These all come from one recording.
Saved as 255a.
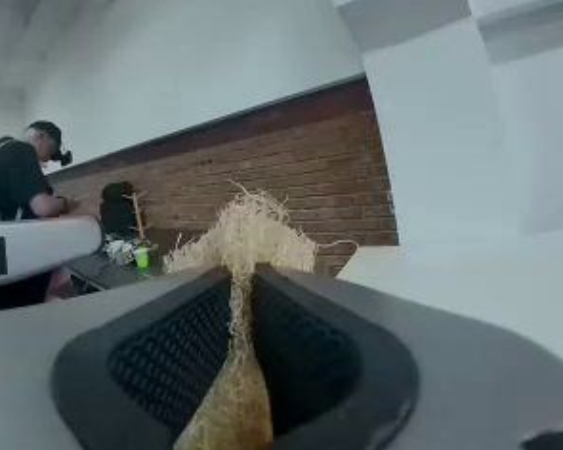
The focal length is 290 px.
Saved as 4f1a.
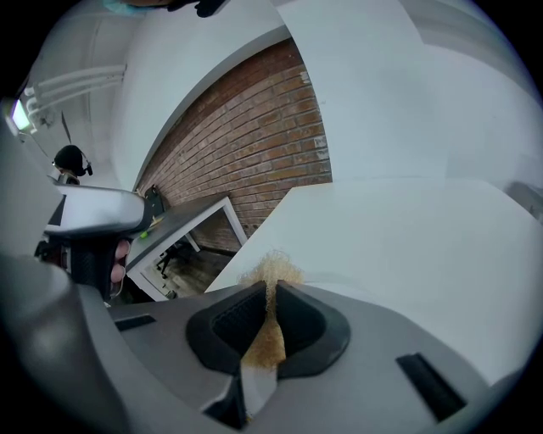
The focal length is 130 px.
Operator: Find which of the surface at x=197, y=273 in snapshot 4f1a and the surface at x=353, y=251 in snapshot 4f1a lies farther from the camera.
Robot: The surface at x=197, y=273 in snapshot 4f1a.
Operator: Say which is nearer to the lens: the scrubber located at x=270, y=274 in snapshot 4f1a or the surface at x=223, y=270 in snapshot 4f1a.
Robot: The scrubber located at x=270, y=274 in snapshot 4f1a.
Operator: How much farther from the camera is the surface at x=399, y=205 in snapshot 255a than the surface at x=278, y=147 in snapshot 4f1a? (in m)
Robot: 0.42m.
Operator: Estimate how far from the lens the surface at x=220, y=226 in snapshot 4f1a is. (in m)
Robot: 1.17m.
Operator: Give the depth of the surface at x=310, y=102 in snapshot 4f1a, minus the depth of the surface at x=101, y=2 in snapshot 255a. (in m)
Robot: -1.18m.
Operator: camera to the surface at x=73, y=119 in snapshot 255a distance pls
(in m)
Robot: 2.41m.
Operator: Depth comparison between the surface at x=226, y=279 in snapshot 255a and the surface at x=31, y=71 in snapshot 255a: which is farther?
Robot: The surface at x=31, y=71 in snapshot 255a.
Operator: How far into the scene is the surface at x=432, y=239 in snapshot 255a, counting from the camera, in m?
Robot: 0.99m.
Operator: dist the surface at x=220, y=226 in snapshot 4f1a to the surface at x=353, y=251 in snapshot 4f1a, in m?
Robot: 1.18m.
